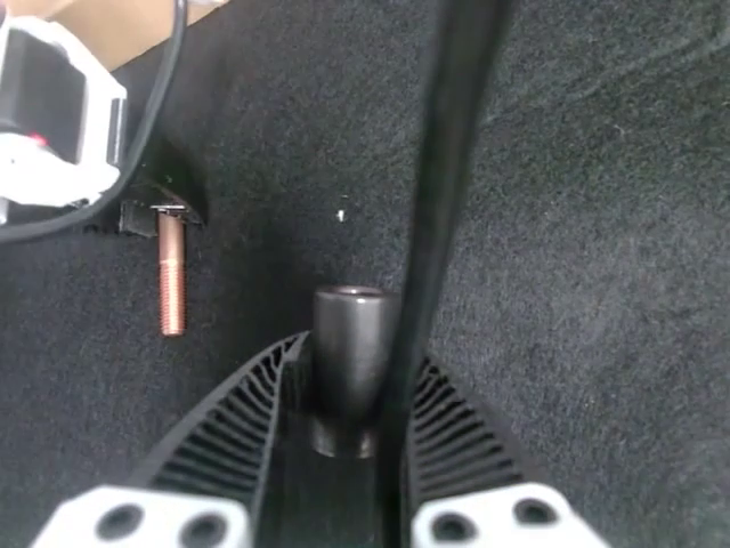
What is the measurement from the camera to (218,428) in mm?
92

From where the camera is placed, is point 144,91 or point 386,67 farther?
point 144,91

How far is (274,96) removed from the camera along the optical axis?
0.224m

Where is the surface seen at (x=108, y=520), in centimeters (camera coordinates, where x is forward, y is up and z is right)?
(7.2, -3.4, -3.8)

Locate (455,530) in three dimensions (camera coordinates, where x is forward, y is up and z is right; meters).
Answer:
(0.075, -0.037, 0.011)

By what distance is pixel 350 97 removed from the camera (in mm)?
208

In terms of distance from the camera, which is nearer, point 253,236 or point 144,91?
point 253,236

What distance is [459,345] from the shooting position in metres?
0.169

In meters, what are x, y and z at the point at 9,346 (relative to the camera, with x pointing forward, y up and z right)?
(0.257, -0.036, -0.184)

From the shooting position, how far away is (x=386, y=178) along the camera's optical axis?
0.634 ft

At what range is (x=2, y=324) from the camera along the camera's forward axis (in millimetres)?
264

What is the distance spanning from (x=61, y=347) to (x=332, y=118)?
16.6cm

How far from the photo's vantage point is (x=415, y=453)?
0.287ft

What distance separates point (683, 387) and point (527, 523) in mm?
91

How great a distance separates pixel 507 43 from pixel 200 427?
0.542 feet

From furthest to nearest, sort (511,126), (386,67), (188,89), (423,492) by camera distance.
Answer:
(188,89) → (386,67) → (511,126) → (423,492)

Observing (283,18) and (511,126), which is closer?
(511,126)

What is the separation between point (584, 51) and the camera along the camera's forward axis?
0.174 m

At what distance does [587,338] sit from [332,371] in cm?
8.4

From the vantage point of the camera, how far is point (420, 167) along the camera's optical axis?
0.183m

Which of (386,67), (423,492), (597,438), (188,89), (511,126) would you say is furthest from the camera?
(188,89)

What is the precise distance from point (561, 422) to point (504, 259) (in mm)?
53

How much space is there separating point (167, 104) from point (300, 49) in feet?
0.244
